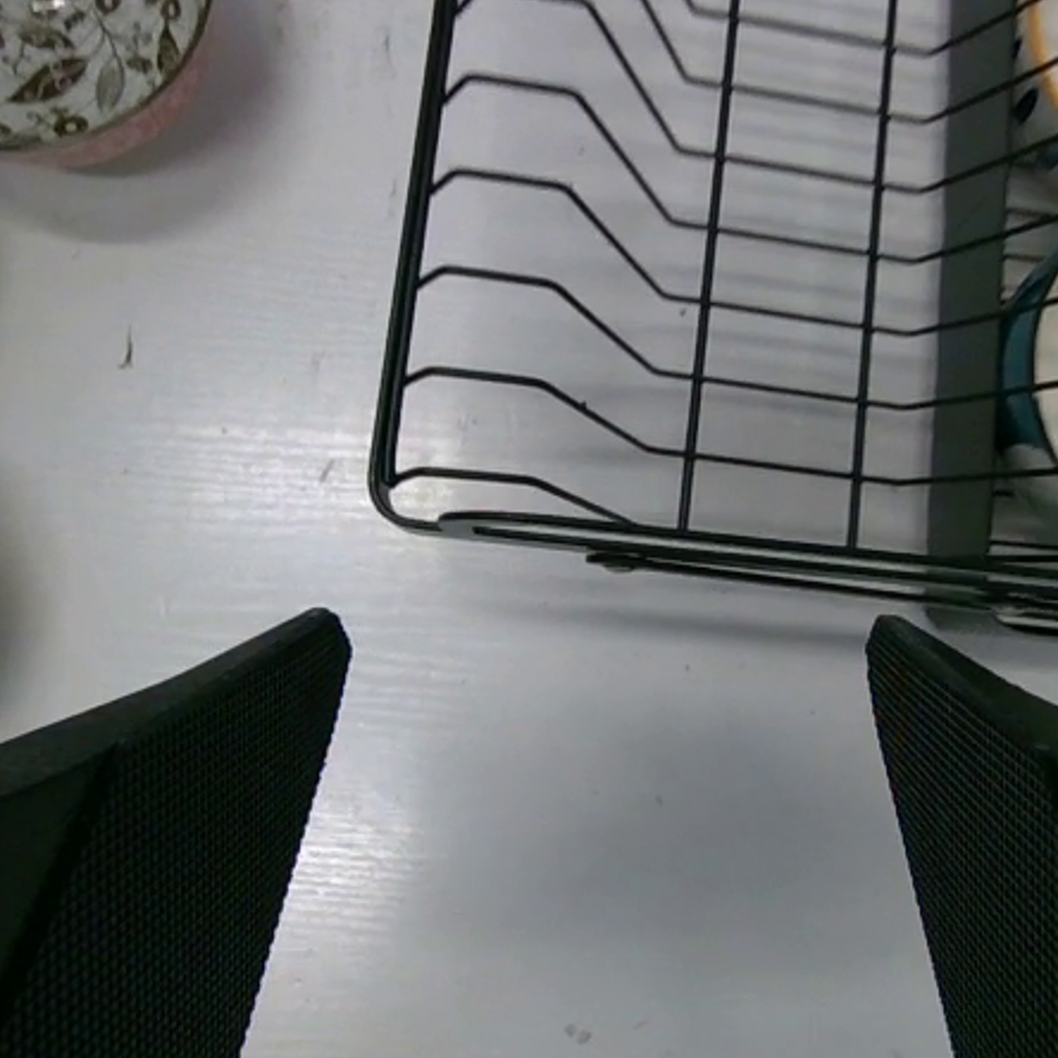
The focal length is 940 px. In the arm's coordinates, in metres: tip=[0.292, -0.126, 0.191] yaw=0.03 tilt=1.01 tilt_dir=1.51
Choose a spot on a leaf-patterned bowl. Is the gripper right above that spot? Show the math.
Leaf-patterned bowl: at (48, 51)
Where the gripper would land: (551, 630)
Error right in the image ≈ -0.179 m
Error up in the image ≈ 0.196 m
Image right, in the arm's axes = (cos(yaw), sin(yaw)) = (cos(0.03), sin(0.03)) = (1.000, 0.030)
Image up, in the arm's axes = (-sin(yaw), cos(yaw)) = (-0.030, 1.000)
Move = error right × image right + error up × image up = -0.179 × (1.000, 0.030) + 0.196 × (-0.030, 1.000) = (-0.185, 0.191) m
Target = tip + move = (0.292, -0.126) + (-0.185, 0.191) = (0.107, 0.065) m
Distance to move = √((-0.185)² + 0.191²) = 0.266 m
Lined up (within 0.02 m)? 0.266 ≥ 0.02, so no
